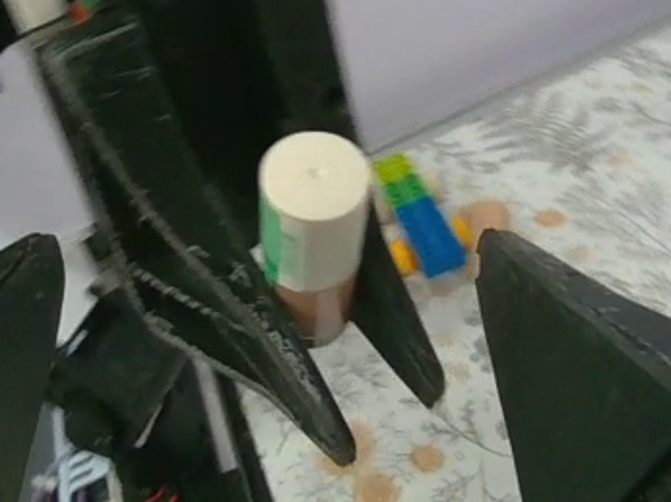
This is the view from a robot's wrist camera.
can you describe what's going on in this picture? a dark two-fingered gripper is around a small container with a white lid, above a light patterned surface. a toy made of colored blocks sits just behind it. more dark gripper parts frame the left and right edges, and there's some blurry clutter at the lower left.
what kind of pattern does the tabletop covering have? grey leafy sprigs and tan spots
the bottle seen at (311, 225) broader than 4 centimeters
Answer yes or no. No.
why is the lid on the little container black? the lid isn't black, it's white.
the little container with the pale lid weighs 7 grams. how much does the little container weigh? 7 grams
